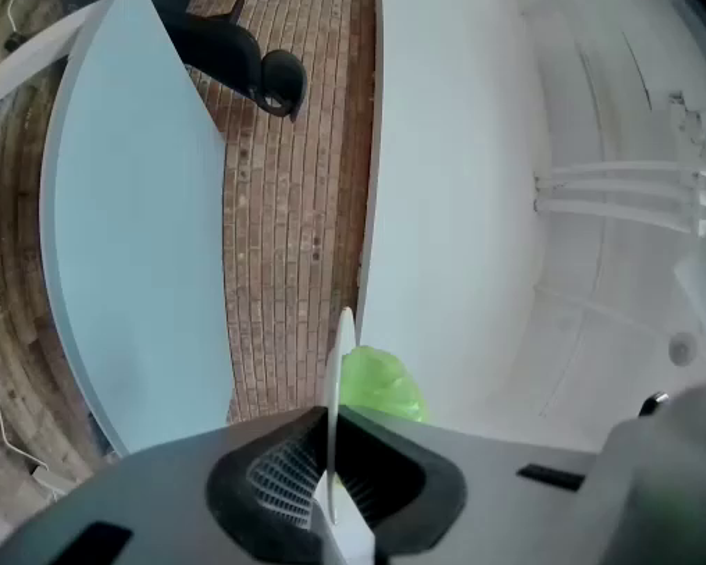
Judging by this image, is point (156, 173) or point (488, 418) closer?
point (156, 173)

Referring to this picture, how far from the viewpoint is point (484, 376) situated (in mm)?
1511

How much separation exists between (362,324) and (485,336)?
1000 mm

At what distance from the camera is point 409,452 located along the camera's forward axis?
0.057 m

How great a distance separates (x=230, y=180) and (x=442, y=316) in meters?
1.286

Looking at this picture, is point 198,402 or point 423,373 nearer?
point 198,402

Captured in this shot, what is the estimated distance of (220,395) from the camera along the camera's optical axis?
2.277ft

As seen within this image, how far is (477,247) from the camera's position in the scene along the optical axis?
1.146m

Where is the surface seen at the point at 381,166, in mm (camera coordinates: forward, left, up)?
(865, -129, 504)

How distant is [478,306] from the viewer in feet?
4.145

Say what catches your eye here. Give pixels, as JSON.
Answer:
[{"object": "plate", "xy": [338, 358]}, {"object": "cabbage", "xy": [380, 383]}]

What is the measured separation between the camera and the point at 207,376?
58.6 cm

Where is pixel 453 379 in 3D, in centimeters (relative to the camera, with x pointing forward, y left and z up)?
(136.8, -75.0, -68.4)

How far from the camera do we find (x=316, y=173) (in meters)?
0.907

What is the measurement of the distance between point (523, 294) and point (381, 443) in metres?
1.898

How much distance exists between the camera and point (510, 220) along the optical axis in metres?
1.211

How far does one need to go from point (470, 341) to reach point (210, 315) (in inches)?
59.74

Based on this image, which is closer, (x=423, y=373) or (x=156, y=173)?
(x=156, y=173)
